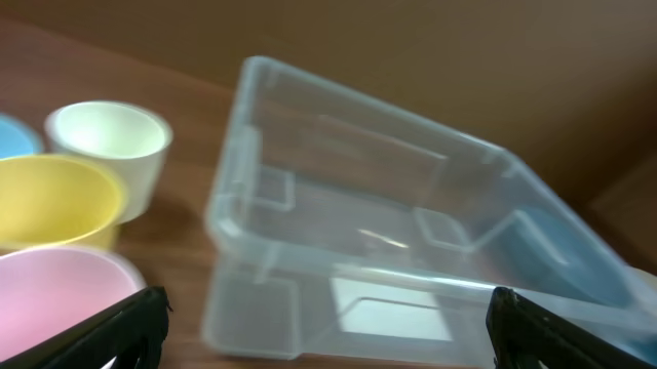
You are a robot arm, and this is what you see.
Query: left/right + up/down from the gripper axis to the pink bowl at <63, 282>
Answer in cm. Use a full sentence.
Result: The alignment correction needed for the pink bowl at <63, 282> in the gripper's frame is 13.8 centimeters left and 4.9 centimeters down.
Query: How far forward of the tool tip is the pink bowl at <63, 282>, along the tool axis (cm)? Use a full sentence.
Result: Depth-wise, along the approach, the pink bowl at <63, 282> lies in front of the fingers by 6.1 centimeters.
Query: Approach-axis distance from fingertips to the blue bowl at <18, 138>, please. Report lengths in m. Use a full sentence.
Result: In the pointing direction, the distance still to close between the jaws and the blue bowl at <18, 138> is 0.176 meters.
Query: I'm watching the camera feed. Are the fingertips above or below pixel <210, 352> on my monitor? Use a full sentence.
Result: The fingertips appear above pixel <210, 352> in the frame.
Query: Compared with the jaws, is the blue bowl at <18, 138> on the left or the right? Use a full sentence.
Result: Relative to the end effector, the blue bowl at <18, 138> falls on the left.
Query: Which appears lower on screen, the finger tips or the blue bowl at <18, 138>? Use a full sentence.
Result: The finger tips are lower in the 2D image.
